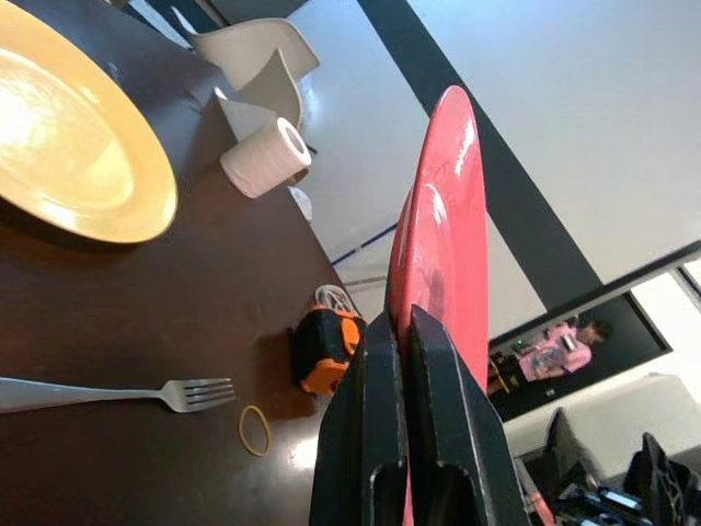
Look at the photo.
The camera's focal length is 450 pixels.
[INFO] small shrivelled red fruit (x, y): can't see any small shrivelled red fruit
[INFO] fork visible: true
